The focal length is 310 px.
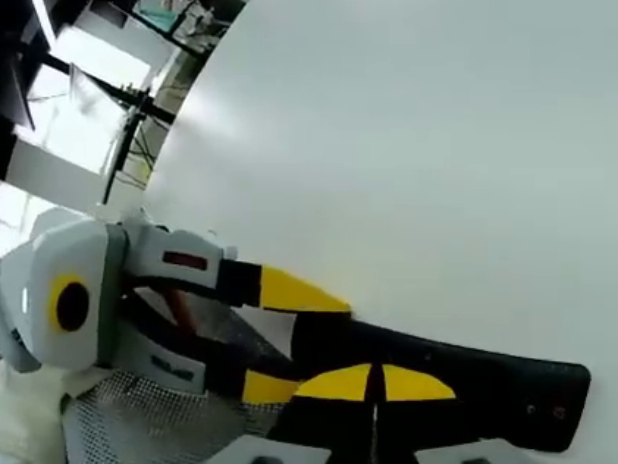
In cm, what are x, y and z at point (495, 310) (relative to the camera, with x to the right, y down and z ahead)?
(7.7, 3.5, 11.1)

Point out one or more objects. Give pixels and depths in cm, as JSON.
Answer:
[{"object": "remote", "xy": [488, 379], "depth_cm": 9.4}, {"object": "table", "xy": [517, 132], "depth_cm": 12.0}]

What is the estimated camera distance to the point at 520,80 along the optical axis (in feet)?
0.405

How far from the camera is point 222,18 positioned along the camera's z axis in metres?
1.766

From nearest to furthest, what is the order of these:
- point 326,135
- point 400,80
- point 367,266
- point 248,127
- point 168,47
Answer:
point 367,266
point 400,80
point 326,135
point 248,127
point 168,47

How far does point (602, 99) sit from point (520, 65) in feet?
0.176

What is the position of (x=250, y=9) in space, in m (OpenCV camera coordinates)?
(-0.190, -0.584, 0.666)

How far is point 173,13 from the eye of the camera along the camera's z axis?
1.345m

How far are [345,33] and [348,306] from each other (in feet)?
0.851

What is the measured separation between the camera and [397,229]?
15.9 cm

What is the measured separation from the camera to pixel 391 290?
0.499ft

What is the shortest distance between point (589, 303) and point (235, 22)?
94.9cm

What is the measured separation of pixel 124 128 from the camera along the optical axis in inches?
25.28

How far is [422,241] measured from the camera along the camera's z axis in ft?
0.481

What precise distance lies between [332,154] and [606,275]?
18.5cm

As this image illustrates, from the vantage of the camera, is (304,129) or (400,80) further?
(304,129)

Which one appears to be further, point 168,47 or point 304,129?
point 168,47

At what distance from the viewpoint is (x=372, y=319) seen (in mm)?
155
